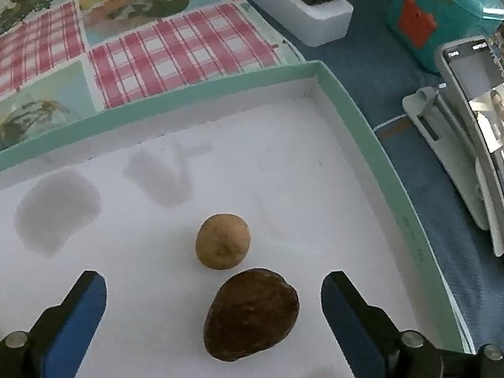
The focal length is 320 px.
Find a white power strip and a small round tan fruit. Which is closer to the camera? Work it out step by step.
White power strip: at (305, 21), depth ≈ 20.3 cm
Small round tan fruit: at (222, 241), depth ≈ 13.6 cm
Depths: 13.6 < 20.3
Answer: small round tan fruit
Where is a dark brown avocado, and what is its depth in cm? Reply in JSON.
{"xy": [250, 315], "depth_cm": 11.6}
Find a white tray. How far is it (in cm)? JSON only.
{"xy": [378, 150], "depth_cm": 14.5}
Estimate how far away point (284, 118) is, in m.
0.19
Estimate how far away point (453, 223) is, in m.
0.15
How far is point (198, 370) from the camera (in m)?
0.13
